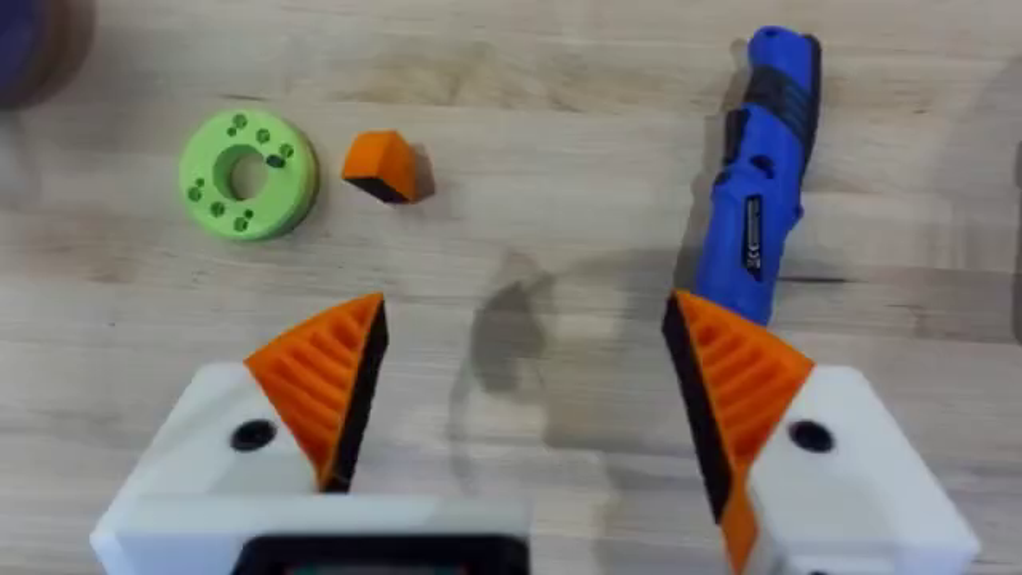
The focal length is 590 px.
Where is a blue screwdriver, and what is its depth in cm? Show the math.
Position in the image: (767, 176)
Edge pixels: (721, 165), (801, 183)
Apparent size = sqrt((801 - 721)^2 + (183 - 165)^2) = 82 px
Actual size ≈ 4.7 cm
Distance = focal length * actual size / apparent size = 590 * 4.7 / 82 = 33.8 cm
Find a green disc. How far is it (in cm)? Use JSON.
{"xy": [248, 173], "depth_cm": 40.7}
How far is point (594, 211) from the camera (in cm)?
39.4
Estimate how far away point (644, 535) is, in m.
0.385
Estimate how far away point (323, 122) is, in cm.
40.8
